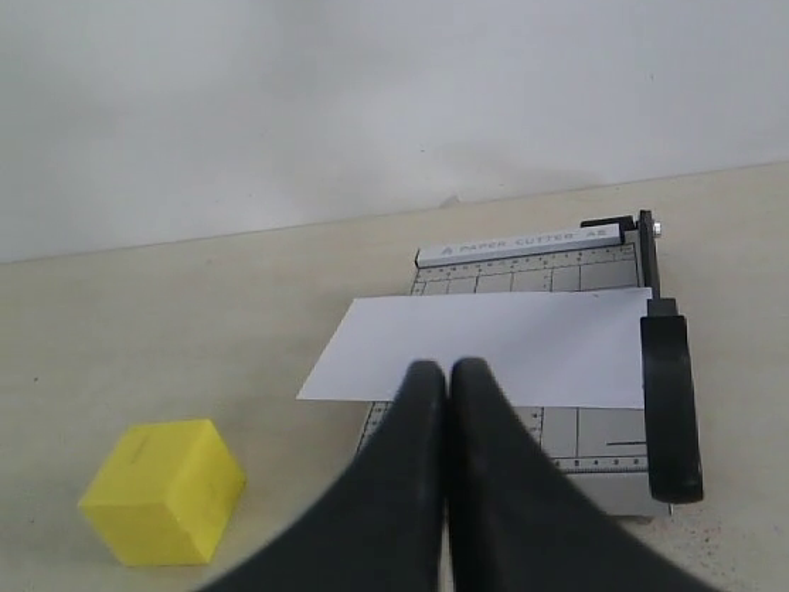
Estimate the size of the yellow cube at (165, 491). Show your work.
Real span ~ 8.5 cm
Edges: (110, 456), (224, 529)
Span in pixels = sqrt((224 - 110)**2 + (529 - 456)**2) = 135 px
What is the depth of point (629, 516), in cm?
37.5
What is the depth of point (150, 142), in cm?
75.5
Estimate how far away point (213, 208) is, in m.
0.791
